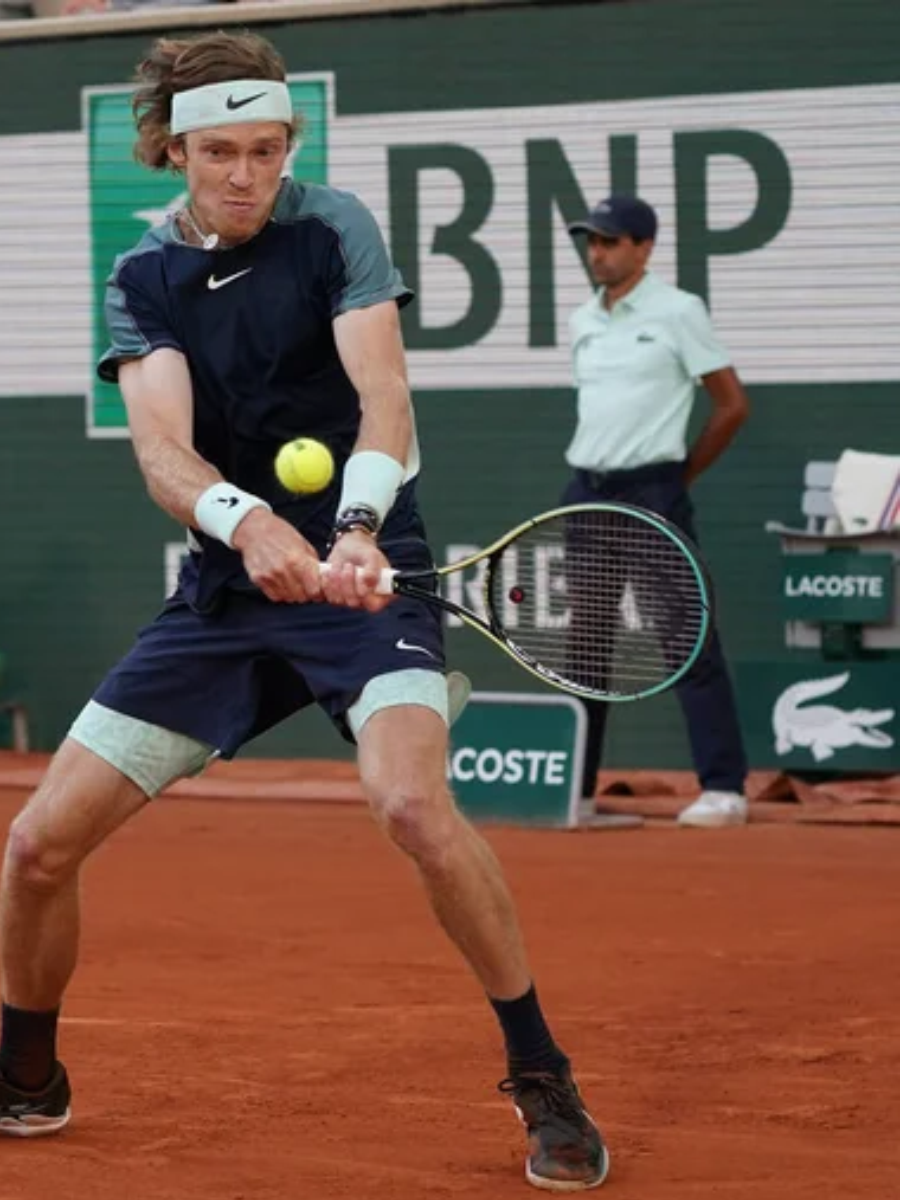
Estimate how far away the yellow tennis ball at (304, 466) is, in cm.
946.9
